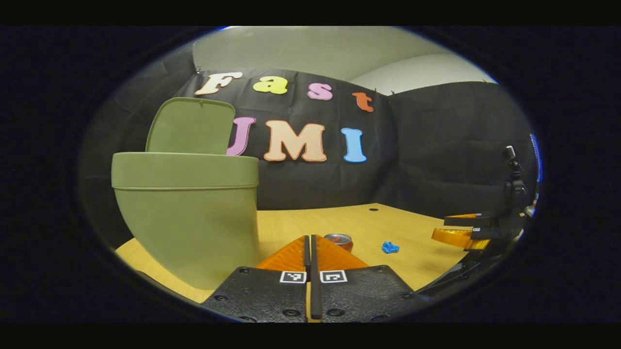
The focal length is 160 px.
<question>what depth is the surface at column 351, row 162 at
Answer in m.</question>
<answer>0.908 m</answer>
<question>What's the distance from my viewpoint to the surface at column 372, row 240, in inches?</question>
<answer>16.8 in</answer>
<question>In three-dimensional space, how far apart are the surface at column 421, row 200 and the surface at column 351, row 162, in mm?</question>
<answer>537 mm</answer>
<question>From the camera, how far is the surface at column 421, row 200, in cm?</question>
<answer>75.0 cm</answer>
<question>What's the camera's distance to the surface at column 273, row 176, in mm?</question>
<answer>790 mm</answer>
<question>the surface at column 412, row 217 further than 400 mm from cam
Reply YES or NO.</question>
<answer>YES</answer>
